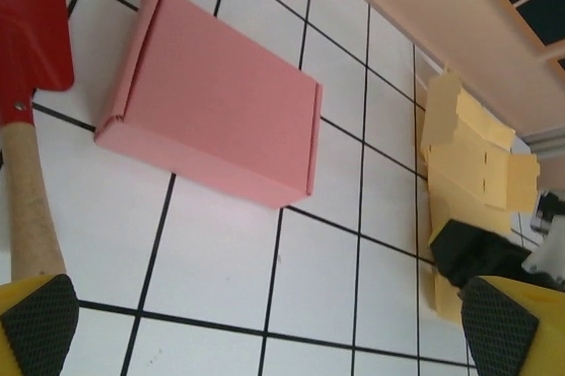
Vertical direction in the photo, the folded pink box at (210,110) to the red shovel at (2,15): up.
If the folded pink box at (210,110) were picked up and set down at the red shovel at (2,15), it would have traveled across the image to the left.
